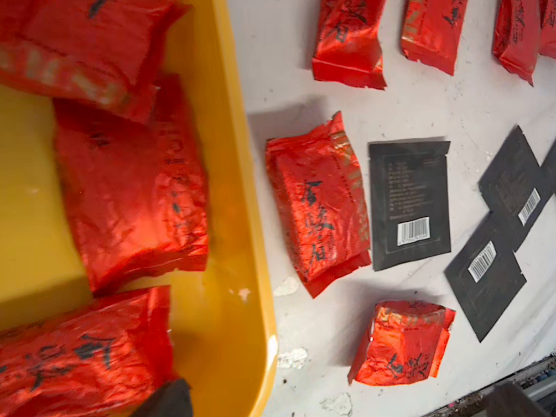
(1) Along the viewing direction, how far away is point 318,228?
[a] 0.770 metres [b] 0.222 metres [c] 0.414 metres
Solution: b
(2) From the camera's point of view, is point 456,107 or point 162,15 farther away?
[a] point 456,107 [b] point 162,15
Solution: a
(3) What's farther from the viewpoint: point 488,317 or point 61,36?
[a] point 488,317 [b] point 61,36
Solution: a
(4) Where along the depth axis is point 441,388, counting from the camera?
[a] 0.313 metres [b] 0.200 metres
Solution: a
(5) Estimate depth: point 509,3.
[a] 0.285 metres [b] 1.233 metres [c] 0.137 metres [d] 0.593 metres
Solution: a
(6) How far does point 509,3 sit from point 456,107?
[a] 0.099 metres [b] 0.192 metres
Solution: a
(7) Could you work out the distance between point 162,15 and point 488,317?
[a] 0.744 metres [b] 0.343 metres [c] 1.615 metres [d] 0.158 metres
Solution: b
